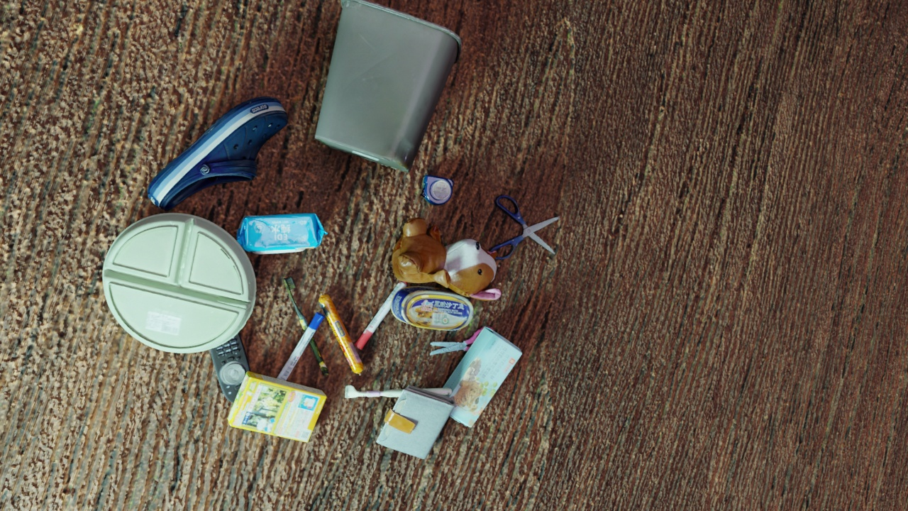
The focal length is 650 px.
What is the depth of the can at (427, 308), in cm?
117.6
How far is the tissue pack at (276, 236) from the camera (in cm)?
106.0
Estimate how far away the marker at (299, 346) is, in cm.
110.6
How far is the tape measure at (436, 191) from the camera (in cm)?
119.3
